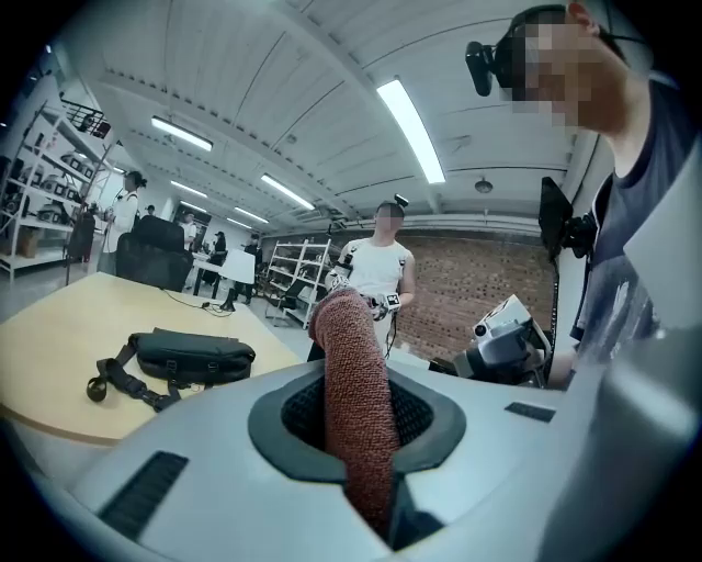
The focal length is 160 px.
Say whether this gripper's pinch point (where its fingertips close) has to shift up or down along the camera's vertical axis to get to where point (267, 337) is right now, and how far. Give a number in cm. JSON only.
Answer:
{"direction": "down", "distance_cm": 23.7}

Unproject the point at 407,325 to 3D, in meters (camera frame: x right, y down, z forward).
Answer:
(0.939, 0.802, 2.622)

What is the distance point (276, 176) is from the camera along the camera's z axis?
2.629 m

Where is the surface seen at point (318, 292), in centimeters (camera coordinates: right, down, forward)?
(-74.8, 35.1, 377.8)

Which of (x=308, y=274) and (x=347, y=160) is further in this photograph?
(x=308, y=274)

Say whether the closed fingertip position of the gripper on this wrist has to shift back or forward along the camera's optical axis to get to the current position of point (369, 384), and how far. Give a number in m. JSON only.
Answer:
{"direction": "back", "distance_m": 0.042}

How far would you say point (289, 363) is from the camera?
56.6cm

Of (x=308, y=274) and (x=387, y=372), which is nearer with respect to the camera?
(x=387, y=372)

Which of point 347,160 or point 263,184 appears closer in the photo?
point 347,160

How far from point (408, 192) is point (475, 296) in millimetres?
1948

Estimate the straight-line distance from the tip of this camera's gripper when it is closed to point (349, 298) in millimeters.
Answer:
41

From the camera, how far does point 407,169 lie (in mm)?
2033

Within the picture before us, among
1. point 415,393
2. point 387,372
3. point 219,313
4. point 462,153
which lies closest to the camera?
point 415,393

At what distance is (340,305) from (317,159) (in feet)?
9.690

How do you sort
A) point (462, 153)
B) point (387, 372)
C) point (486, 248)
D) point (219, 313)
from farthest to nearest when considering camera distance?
point (486, 248) > point (462, 153) > point (219, 313) > point (387, 372)

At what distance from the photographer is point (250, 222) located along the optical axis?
515.8 centimetres

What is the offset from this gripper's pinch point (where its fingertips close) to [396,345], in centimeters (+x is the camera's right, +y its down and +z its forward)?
(76.3, 109.9, 253.4)

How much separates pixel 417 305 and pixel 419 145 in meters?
2.228

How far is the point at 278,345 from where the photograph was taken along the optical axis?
27.18 inches

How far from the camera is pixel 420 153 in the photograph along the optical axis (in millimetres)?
1311

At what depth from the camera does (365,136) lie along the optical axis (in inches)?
66.95

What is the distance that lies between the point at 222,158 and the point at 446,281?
487.6 cm

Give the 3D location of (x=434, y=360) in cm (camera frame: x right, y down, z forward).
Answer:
(113.5, 112.8, 196.9)

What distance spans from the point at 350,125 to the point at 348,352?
2394 millimetres

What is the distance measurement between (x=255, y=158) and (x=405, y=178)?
2440 millimetres

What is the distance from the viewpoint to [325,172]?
102.38 inches

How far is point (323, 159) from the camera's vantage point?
7.495 ft
